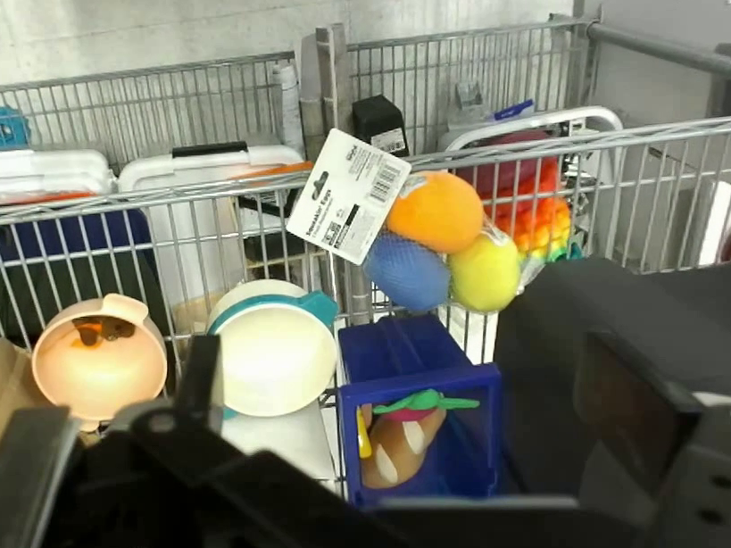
**Question:** Figure out whether the spot at pixel (204,233) or the spot at pixel (495,34) is nearer the camera. Reply in plain English.
**Answer:** Checking the spot at pixel (495,34) against the spot at pixel (204,233), the one with less depth is the spot at pixel (204,233).

**Question:** Figure out whether the spot at pixel (414,15) or the spot at pixel (361,403) is nearer the camera. Reply in plain English.
**Answer:** Checking the spot at pixel (361,403) against the spot at pixel (414,15), the one with less depth is the spot at pixel (361,403).

**Question:** Figure out whether the spot at pixel (626,216) or the spot at pixel (62,364) is nearer the camera. Reply in plain English.
**Answer:** Checking the spot at pixel (62,364) against the spot at pixel (626,216), the one with less depth is the spot at pixel (62,364).

**Question:** What's the camera depth reading for the spot at pixel (44,348), in cm? No need to be exact. Reply in plain English.
**Answer:** Along the camera's viewing axis, the spot at pixel (44,348) is 56 centimetres out.

